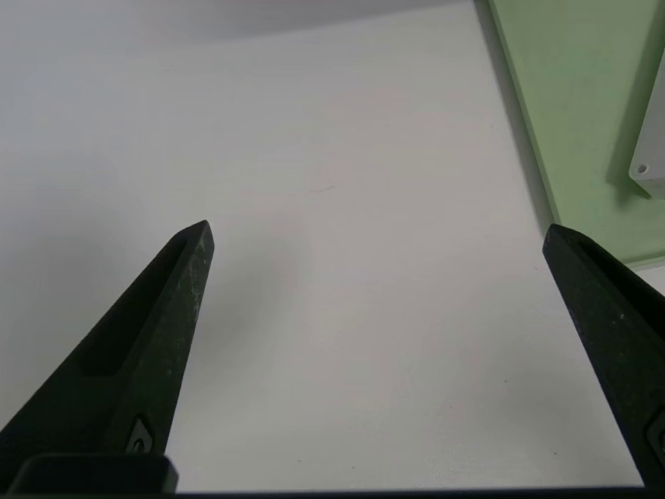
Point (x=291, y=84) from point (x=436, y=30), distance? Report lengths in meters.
0.118
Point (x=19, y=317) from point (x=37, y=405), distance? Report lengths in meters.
0.275
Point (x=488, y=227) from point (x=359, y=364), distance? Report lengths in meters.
0.126
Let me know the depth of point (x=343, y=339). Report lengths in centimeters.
28.7
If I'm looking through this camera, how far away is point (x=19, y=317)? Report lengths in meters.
0.293
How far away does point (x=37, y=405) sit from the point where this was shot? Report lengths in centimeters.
6.9
